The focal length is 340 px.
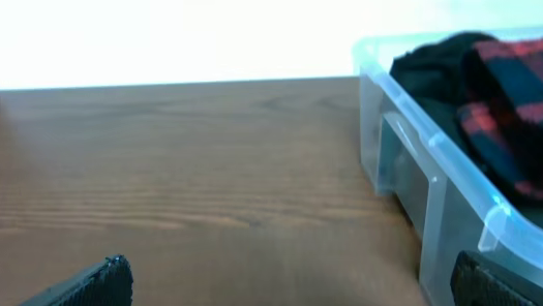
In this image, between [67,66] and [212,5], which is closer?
[212,5]

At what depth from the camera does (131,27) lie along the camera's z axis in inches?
21.94

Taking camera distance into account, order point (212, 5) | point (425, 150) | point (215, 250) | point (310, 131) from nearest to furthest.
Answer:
point (425, 150) < point (215, 250) < point (310, 131) < point (212, 5)

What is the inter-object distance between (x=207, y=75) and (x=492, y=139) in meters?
0.482

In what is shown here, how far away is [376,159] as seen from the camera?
0.333 meters

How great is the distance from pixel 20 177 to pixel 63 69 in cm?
27.5

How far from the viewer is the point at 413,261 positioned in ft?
0.901

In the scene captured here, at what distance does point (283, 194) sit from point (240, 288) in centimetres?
11.3

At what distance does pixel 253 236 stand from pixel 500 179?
19.8cm

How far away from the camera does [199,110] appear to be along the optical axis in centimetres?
51.9

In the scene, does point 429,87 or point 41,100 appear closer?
point 429,87

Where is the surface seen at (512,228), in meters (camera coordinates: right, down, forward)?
(0.098, 0.031, 0.132)

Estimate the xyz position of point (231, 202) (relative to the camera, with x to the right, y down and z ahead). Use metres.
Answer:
(-0.041, 0.050, 0.346)

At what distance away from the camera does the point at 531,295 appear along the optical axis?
0.065m

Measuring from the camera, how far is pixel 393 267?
0.269m

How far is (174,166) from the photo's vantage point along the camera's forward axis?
403 millimetres

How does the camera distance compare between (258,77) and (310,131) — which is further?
(258,77)

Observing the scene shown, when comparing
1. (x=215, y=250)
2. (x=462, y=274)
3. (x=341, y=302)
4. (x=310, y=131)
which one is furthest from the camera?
(x=310, y=131)

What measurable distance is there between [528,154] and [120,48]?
590 mm

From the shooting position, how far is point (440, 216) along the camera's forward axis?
0.205m

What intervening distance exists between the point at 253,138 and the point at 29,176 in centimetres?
27.1

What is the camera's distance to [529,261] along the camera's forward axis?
0.124 meters

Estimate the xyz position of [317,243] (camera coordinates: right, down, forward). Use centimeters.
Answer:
(4.0, 8.0, 29.5)
